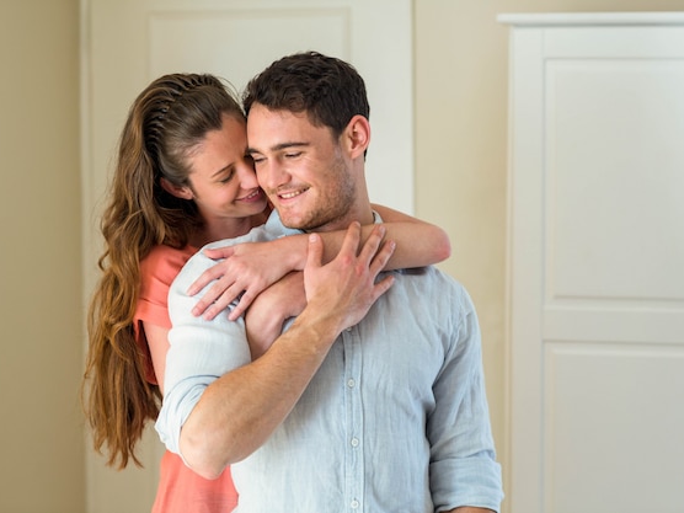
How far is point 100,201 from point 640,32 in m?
1.79

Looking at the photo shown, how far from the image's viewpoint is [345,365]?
4.47ft

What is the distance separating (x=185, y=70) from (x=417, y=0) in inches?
32.2

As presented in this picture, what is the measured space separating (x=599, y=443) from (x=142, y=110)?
64.4 inches

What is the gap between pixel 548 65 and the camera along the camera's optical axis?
8.41 feet

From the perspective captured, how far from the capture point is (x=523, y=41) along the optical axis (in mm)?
2552

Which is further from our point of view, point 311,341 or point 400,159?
point 400,159

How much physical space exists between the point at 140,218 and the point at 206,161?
0.53ft

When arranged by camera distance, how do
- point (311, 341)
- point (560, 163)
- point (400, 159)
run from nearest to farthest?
point (311, 341)
point (560, 163)
point (400, 159)

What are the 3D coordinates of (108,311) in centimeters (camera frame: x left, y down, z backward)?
(39, 9, -158)

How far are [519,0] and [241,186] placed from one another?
71.8 inches

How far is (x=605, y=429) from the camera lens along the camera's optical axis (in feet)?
8.43

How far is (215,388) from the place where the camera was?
122 centimetres

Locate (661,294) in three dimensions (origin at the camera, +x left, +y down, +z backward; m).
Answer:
(-0.88, 0.11, -2.56)

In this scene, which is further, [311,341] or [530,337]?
[530,337]

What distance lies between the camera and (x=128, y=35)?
10.4ft

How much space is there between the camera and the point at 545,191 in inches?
102

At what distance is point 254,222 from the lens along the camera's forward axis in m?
1.78

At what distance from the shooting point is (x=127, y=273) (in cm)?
157

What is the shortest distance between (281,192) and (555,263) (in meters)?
1.37

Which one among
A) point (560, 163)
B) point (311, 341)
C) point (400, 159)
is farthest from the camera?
point (400, 159)

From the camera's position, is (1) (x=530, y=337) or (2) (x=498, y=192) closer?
(1) (x=530, y=337)

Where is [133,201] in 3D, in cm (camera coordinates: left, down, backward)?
(36, -10, -160)
